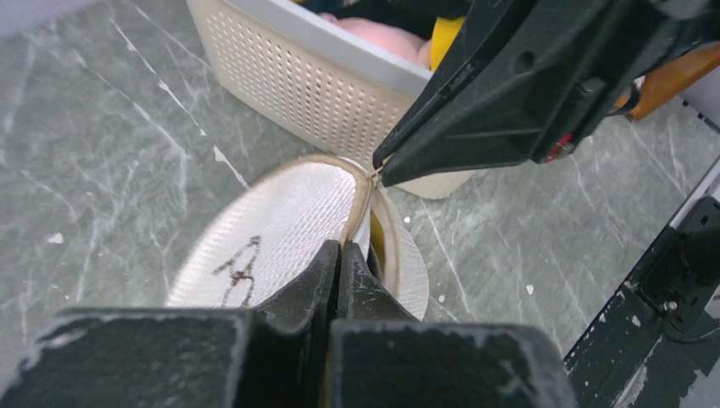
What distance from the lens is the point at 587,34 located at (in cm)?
13.5

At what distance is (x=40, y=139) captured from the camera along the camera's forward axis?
398 millimetres

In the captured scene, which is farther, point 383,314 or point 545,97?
point 545,97

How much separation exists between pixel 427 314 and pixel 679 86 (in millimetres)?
435

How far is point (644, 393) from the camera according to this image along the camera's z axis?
38.7 centimetres

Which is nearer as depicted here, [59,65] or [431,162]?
[431,162]

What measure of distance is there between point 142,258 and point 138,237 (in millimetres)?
23

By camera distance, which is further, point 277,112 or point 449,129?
point 277,112

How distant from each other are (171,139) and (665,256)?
612mm

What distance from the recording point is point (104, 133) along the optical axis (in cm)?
41.2

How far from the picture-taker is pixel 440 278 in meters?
0.406

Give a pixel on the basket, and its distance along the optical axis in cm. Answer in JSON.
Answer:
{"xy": [314, 81], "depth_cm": 32.4}

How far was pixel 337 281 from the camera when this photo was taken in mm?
107

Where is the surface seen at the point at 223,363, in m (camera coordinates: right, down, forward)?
(-0.012, 0.014, 0.031)

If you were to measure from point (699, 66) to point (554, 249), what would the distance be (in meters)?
0.286

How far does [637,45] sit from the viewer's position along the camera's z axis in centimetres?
13.9

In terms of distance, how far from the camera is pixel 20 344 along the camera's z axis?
326mm

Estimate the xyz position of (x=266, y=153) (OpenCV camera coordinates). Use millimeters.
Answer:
(-109, -62, 432)
